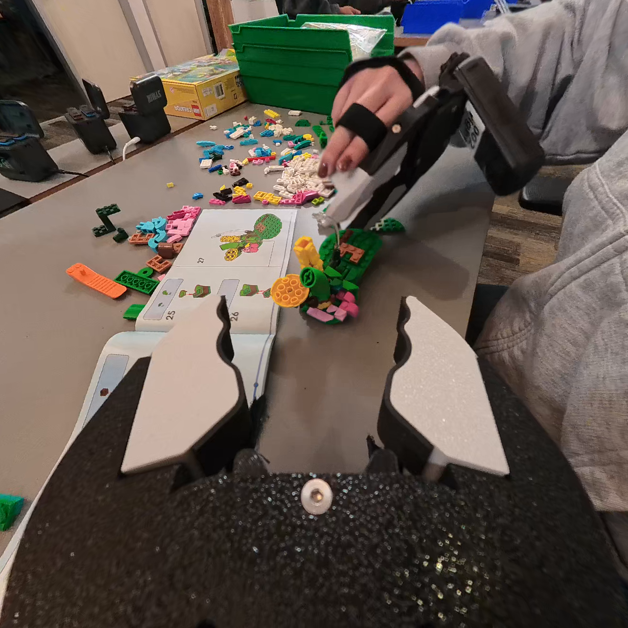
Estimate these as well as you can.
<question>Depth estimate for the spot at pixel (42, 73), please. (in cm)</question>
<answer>Maybe 274.0 cm.</answer>
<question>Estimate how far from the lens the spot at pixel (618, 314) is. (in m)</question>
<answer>The spot at pixel (618, 314) sits about 0.142 m away.</answer>
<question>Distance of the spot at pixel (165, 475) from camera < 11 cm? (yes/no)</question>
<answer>yes</answer>
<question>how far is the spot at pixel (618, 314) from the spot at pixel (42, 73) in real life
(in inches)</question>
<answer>approx 184.4 in</answer>
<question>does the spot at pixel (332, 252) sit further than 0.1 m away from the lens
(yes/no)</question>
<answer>yes</answer>
